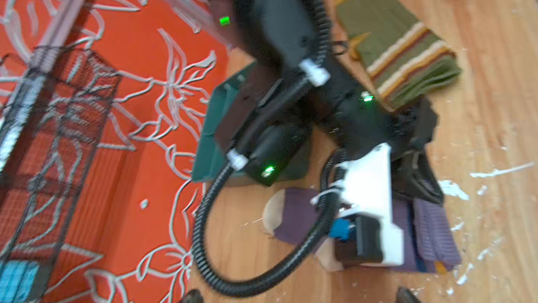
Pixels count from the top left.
distance gripper fingertips→the purple sock @ (433, 229)?
1: 1.026 meters
2: 0.468 meters
3: 0.097 meters
4: 0.213 meters
4
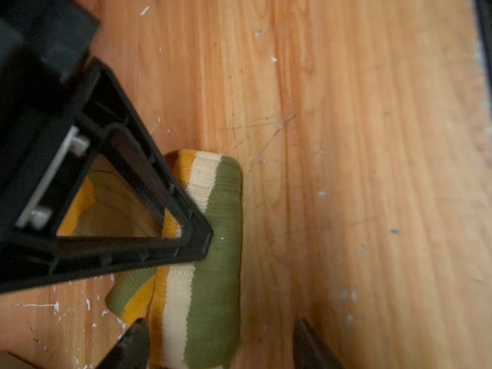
distance gripper fingertips→the olive sock @ (210, 284), in m?
0.018 meters
